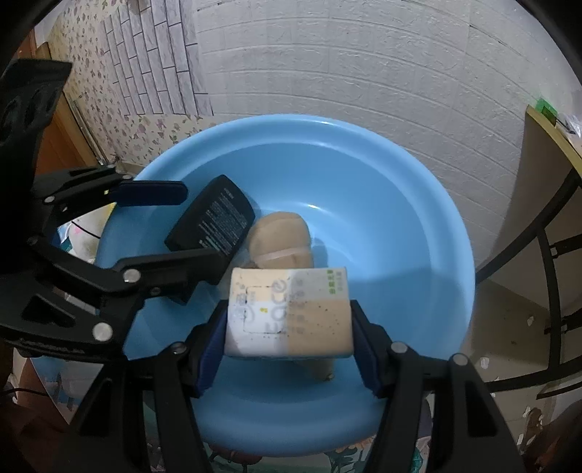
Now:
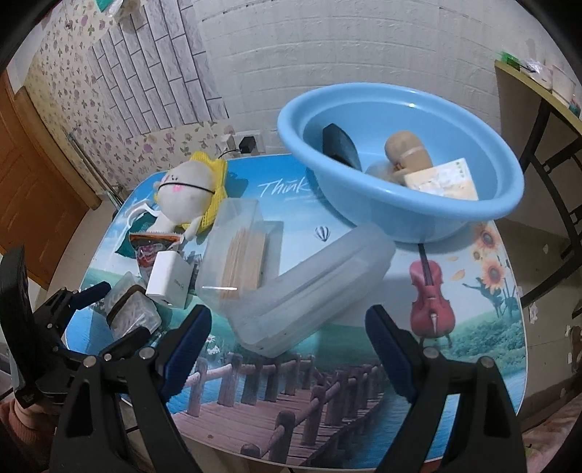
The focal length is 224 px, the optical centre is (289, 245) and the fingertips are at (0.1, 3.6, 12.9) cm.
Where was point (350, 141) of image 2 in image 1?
[238, 202]
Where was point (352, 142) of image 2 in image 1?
[245, 203]
